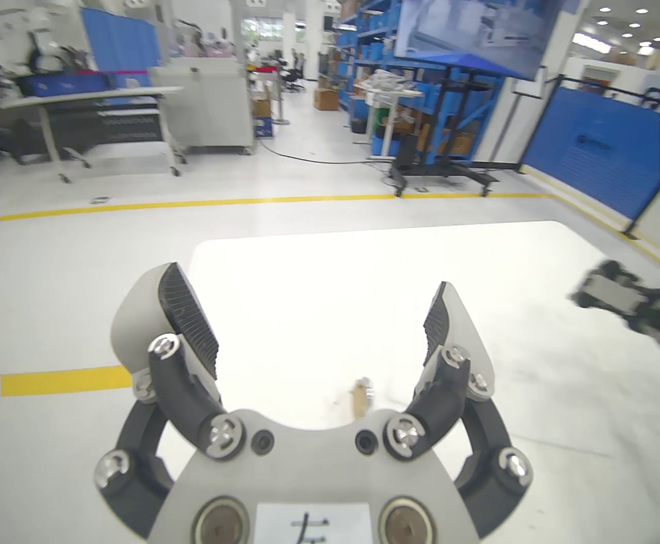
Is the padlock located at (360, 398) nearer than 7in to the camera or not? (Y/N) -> N
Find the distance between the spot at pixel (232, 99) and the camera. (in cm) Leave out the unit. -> 252.4
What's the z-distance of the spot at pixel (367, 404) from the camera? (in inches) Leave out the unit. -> 10.2
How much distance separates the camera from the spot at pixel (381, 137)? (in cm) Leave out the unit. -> 307.7
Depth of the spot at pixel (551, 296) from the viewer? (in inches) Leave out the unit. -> 17.8
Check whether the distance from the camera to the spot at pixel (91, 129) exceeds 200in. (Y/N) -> N
